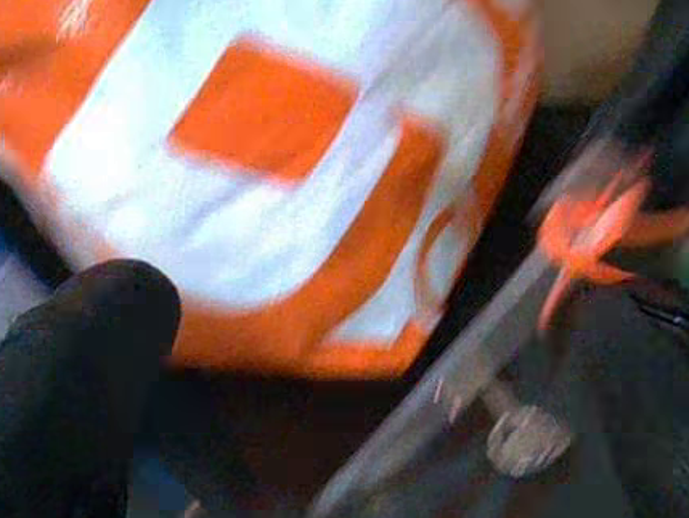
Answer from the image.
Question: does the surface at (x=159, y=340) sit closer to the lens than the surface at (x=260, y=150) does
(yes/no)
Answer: Yes.

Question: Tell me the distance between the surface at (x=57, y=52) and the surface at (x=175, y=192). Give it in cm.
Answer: 6.6

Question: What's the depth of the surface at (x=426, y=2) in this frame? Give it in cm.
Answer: 29.7

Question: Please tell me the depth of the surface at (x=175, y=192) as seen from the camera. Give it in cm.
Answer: 25.3

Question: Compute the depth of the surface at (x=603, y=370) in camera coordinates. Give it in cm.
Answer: 9.2

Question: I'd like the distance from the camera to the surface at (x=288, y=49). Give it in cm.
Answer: 25.3

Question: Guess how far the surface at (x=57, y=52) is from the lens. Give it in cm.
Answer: 22.3

